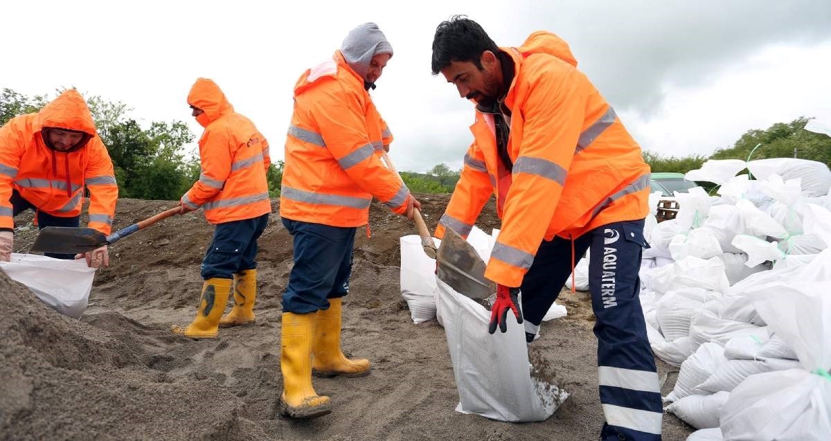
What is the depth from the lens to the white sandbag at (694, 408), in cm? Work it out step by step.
Edges: (665, 407), (727, 400)
Actual size across the line of sight ≈ 26.0 cm
Size in the image = √((727 − 665)² + (407 − 400)²) = 62 px
Focal length ≈ 540 px
Depth = focal length × actual size / size in the image = 540 × 26.0 / 62 = 226.5 cm
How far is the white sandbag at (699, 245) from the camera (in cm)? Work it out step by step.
Edges: (670, 254), (717, 239)
Actual size across the line of sight ≈ 35.0 cm
Size in the image = √((717 − 670)² + (254 − 239)²) = 49 px
Depth = focal length × actual size / size in the image = 540 × 35.0 / 49 = 385.7 cm
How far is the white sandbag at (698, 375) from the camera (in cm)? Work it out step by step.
Edges: (719, 344), (665, 401)
Actual size across the line of sight ≈ 35.6 cm
Size in the image = √((719 − 665)² + (401 − 344)²) = 79 px
Depth = focal length × actual size / size in the image = 540 × 35.6 / 79 = 243.3 cm
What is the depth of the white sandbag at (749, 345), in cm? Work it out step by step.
Edges: (724, 354), (769, 339)
Actual size across the line of sight ≈ 19.8 cm
Size in the image = √((769 − 724)² + (354 − 339)²) = 47 px
Depth = focal length × actual size / size in the image = 540 × 19.8 / 47 = 227.5 cm
